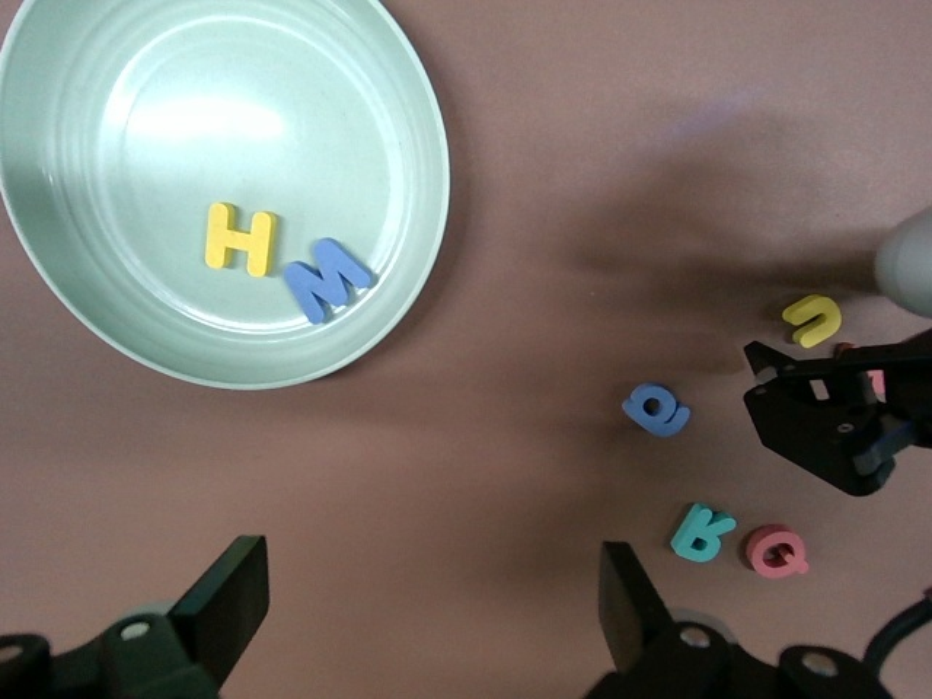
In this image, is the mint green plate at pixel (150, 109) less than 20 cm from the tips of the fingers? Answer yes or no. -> No.
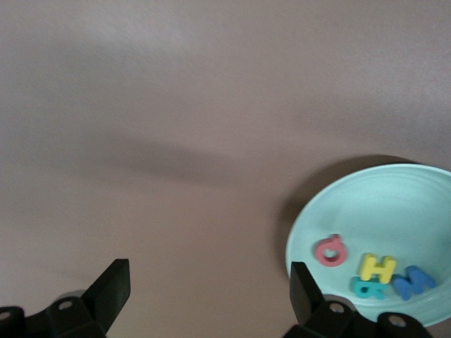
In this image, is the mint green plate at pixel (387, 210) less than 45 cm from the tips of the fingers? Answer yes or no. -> Yes.
